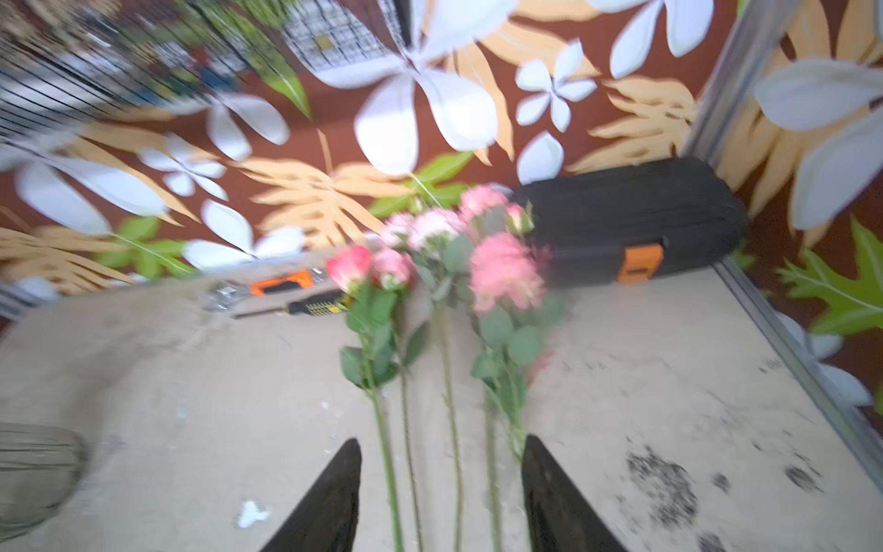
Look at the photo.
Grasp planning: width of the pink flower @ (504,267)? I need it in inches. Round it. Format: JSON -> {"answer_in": 3}
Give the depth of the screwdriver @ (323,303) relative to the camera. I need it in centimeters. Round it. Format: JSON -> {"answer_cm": 42}
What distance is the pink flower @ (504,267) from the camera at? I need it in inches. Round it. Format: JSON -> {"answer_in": 13}
